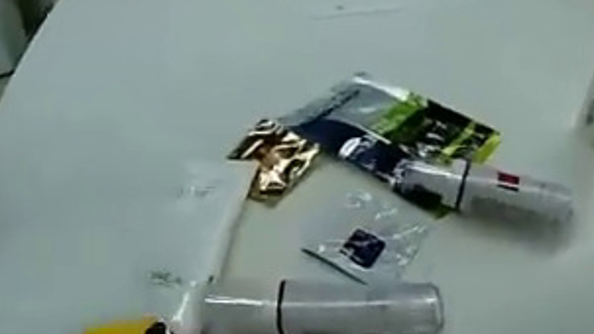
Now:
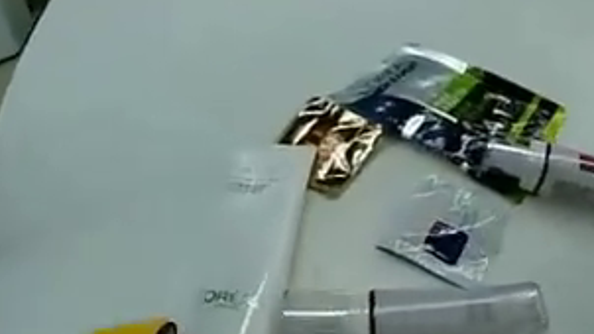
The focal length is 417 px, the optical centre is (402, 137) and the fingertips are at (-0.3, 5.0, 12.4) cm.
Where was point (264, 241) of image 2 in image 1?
[200, 239]
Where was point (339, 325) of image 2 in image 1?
[254, 311]
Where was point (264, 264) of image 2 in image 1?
[199, 258]
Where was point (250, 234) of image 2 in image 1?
[189, 233]
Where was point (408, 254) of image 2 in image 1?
[328, 257]
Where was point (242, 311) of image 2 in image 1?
[180, 297]
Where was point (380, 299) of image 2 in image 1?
[288, 289]
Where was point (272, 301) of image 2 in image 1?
[198, 289]
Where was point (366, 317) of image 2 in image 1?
[275, 304]
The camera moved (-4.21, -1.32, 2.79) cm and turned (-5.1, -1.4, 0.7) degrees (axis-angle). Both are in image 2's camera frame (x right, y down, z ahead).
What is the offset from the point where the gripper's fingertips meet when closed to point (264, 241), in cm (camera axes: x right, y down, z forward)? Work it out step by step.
Same point in image 1: (200, 239)
Lens distortion: too large to triangulate
Depth by eye ≈ 20.3 cm
Right of the camera ≈ -7.2 cm
Down from the camera ≈ 5.4 cm
From the fingertips = (right, down, depth) - fingertips = (-7.2, 5.4, 20.3) - (-0.3, 5.0, 12.4) = (-6.9, 0.4, 7.9) cm
If I closed now, would that point be between the fingertips? no
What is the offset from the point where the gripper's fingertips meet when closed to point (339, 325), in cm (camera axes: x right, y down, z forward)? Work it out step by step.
Same point in image 1: (254, 311)
Lens distortion: too large to triangulate
Depth by eye ≈ 16.8 cm
Right of the camera ≈ -2.8 cm
Down from the camera ≈ 8.2 cm
From the fingertips = (right, down, depth) - fingertips = (-2.8, 8.2, 16.8) - (-0.3, 5.0, 12.4) = (-2.5, 3.2, 4.4) cm
If I closed now, would that point be between the fingertips? no
